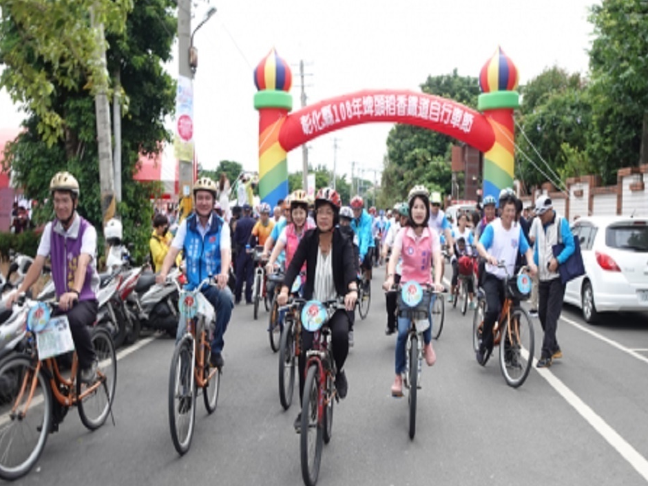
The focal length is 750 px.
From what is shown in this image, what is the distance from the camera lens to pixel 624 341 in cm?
1028

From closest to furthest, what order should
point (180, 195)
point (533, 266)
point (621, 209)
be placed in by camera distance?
point (533, 266)
point (180, 195)
point (621, 209)

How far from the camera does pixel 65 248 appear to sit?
5593mm

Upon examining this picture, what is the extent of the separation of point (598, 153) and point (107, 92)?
63.6ft

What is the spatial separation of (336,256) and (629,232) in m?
7.62

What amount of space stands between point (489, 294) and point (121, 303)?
4501 millimetres

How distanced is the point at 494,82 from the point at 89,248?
60.4 ft

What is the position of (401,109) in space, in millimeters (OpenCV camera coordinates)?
(2275, -3889, 21893)

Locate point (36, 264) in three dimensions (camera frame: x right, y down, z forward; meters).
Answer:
(-2.07, 0.16, 5.47)

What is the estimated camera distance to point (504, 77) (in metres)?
21.9

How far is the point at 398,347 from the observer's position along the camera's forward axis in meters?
6.37

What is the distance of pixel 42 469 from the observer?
5002 mm

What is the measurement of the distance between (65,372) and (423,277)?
3571 millimetres

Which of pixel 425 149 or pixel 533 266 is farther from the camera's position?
pixel 425 149

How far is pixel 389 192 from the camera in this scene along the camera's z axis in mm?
61734

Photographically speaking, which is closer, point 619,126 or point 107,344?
point 107,344

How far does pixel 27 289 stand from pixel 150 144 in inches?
601

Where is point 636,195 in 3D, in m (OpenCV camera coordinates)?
(7.96, -1.20, 18.91)

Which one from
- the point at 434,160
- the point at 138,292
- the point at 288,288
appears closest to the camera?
the point at 288,288

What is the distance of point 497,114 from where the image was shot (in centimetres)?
2189

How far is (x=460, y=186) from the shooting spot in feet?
182

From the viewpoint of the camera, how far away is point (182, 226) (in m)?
6.44

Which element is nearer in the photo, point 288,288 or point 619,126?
point 288,288
